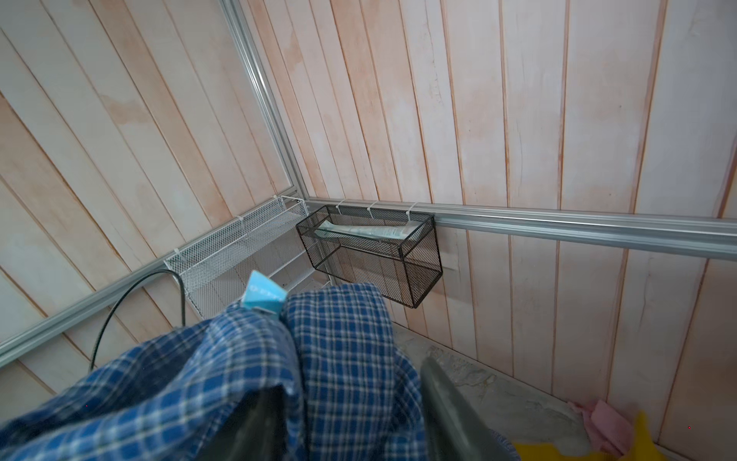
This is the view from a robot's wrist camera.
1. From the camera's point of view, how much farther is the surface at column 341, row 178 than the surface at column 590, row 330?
around 0.254 meters
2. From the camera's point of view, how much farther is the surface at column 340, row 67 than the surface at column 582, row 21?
around 0.237 meters
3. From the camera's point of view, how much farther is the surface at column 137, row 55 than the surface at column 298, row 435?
around 0.473 meters
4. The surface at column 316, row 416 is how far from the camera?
around 0.078 meters
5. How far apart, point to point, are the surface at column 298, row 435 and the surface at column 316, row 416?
around 0.006 meters
